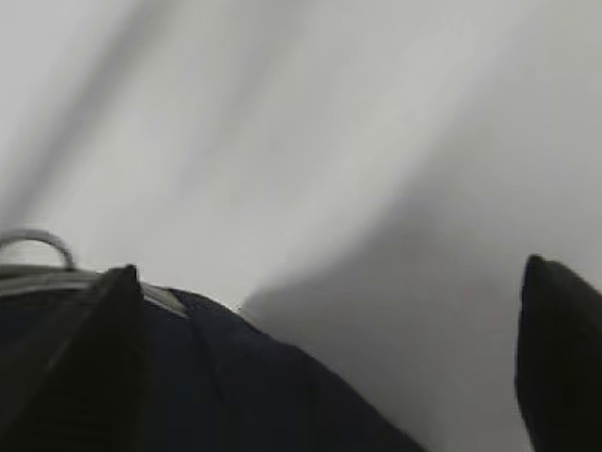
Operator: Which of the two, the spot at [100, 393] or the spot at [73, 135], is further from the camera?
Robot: the spot at [73, 135]
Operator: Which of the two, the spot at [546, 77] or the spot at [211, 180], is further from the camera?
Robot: the spot at [211, 180]
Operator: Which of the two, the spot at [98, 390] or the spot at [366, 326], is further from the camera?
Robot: the spot at [366, 326]
